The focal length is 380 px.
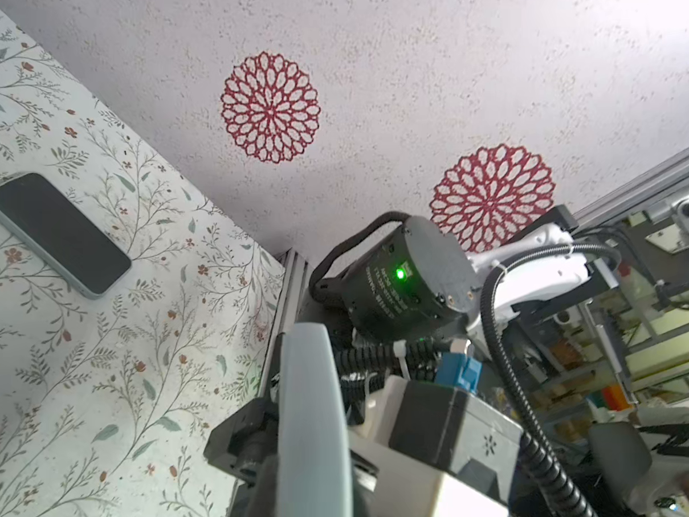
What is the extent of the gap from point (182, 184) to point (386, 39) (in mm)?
379

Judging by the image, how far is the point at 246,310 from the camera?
22.77 inches

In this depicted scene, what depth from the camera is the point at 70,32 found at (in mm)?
575

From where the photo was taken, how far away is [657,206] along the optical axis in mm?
685

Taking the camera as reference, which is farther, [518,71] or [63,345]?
[518,71]

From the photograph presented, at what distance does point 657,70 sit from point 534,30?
19.1cm

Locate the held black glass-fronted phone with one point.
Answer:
[312,452]

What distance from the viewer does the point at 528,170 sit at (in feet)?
2.23

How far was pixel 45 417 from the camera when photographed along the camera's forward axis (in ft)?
1.02

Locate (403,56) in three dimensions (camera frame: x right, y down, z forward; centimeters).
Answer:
(8.5, -28.5, 58.6)

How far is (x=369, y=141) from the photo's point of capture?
659 mm

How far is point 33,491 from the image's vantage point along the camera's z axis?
0.28 metres

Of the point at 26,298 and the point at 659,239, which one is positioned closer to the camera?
the point at 26,298

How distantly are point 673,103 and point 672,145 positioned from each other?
0.07m

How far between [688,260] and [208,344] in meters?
0.70

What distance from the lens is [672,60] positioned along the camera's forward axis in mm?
586

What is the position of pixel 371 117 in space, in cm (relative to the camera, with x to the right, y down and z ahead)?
(4.0, -21.8, 63.6)

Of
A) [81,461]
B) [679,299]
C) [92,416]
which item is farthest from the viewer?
[679,299]
